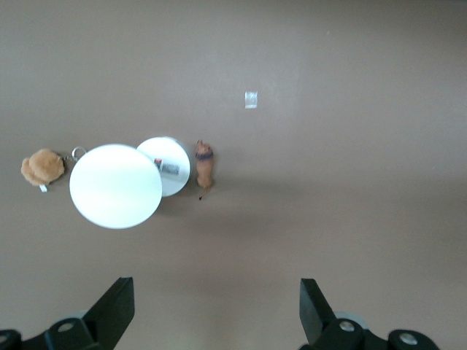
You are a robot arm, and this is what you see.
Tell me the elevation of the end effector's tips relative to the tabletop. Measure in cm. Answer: 43.7
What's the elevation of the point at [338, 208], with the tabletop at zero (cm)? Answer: 0.0
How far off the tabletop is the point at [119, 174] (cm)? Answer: 21.6
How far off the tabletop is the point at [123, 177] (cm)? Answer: 21.5
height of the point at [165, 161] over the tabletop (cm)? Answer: 2.9
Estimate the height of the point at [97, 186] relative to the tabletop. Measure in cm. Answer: 22.1
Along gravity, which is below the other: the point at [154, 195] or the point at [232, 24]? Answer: point at [232, 24]
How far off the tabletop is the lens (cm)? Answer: 58.7
